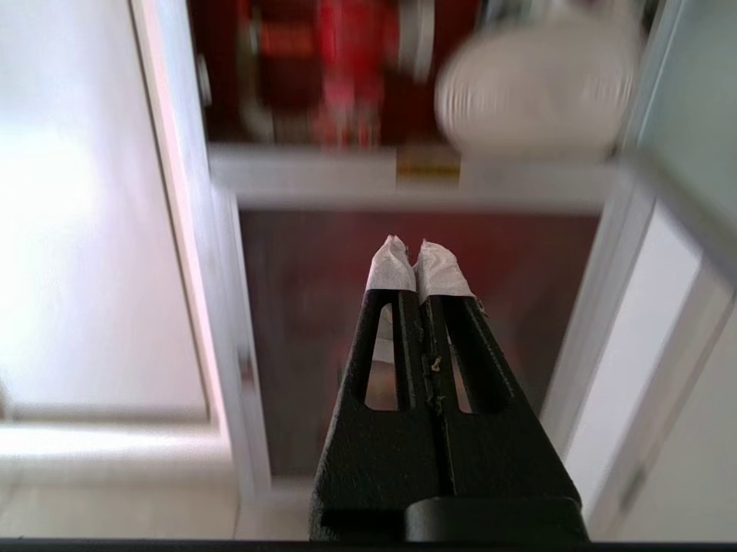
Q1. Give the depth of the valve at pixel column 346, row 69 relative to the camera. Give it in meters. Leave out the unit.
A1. 0.677

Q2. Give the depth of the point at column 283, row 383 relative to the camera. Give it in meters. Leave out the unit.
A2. 0.929

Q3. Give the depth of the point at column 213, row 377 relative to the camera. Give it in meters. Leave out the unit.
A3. 1.197

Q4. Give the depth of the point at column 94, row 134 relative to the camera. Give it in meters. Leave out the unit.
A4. 0.891

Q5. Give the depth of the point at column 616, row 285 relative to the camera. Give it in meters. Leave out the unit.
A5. 0.799

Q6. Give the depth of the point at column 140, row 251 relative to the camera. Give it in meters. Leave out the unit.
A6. 1.020

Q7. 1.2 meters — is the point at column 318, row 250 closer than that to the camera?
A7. yep

